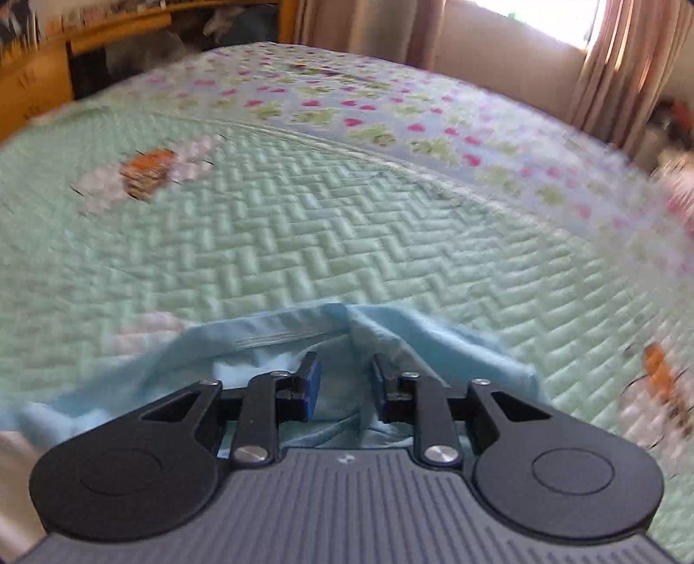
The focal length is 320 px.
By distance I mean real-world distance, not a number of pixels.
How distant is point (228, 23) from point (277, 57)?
1.070 metres

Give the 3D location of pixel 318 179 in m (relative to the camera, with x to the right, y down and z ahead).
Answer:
(-0.030, -0.111, 0.340)

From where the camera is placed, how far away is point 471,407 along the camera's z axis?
79 millimetres

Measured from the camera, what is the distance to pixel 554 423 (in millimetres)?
62

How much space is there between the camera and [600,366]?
21.4 cm

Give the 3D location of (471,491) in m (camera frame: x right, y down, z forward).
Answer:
(0.023, 0.039, 0.048)

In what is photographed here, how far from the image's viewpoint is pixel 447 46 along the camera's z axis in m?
1.435

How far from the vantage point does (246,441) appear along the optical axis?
6.2cm

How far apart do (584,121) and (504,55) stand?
0.582 m

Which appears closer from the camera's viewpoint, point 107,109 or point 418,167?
point 418,167

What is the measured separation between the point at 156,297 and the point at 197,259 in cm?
4.7

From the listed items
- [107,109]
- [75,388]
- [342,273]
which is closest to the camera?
[75,388]

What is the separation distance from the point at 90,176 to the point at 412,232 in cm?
41.2

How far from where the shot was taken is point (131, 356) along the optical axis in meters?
0.178

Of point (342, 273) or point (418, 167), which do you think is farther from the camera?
point (418, 167)

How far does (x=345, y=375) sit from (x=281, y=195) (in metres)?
0.210

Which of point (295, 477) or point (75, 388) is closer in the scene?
point (295, 477)

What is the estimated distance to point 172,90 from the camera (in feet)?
1.826

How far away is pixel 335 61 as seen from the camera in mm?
827

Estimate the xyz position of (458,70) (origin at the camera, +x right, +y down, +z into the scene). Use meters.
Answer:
(0.641, -1.215, 1.500)

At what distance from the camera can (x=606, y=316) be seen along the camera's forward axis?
0.256 meters

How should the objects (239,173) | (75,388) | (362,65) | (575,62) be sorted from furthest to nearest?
(575,62)
(362,65)
(239,173)
(75,388)

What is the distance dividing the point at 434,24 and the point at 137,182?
1.780m
